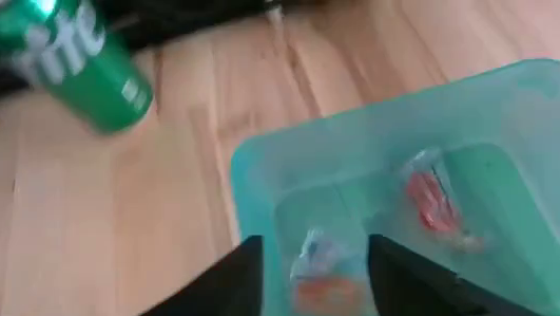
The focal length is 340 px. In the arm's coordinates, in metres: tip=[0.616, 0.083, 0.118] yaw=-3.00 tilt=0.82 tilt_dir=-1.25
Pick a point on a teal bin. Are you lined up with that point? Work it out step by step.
Teal bin: at (517, 122)
Where the gripper would land if lowered straight down: (340, 299)
Gap right in the picture ≈ 0.114 m
Gap up in the picture ≈ 0.096 m
Picture right, in the arm's axes = (cos(yaw), sin(yaw)) = (cos(-3.00), sin(-3.00)) = (-0.990, -0.141)
Picture up, in the arm's axes = (-sin(yaw), cos(yaw)) = (0.141, -0.990)
Move = gap right · picture right + gap up · picture up = 0.114 · (-0.990, -0.141) + 0.096 · (0.141, -0.990) = (-0.099, -0.111) m
Target = tip + move = (0.616, 0.083) + (-0.099, -0.111) = (0.517, -0.028) m
Distance to move = √((-0.099)² + (-0.111)²) = 0.149 m
Lined up (within 0.02 m)? 0.149 ≥ 0.02, so no
